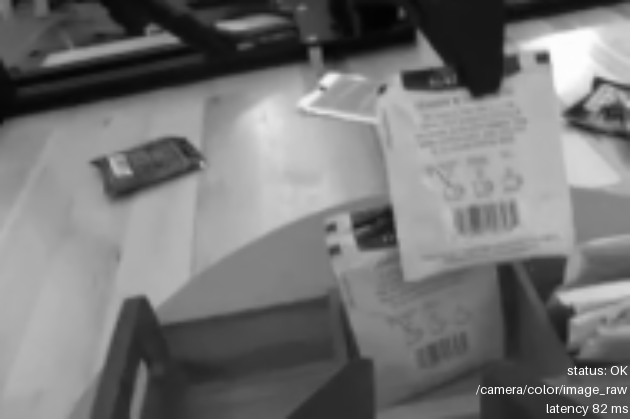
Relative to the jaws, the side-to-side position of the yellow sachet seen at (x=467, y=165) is two centimetres right.
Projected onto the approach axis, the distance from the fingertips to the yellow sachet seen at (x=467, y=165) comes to twelve centimetres.
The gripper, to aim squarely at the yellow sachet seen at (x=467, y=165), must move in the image up.
